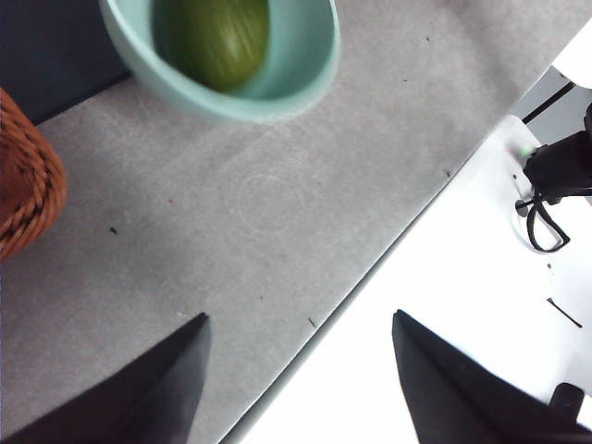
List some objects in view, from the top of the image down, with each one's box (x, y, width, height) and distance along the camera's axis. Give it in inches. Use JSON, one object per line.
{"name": "light green bowl", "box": [101, 0, 238, 122], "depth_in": 11.0}
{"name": "green avocado", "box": [154, 0, 115, 92], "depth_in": 10.0}
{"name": "brown wicker basket", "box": [0, 88, 67, 173], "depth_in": 8.6}

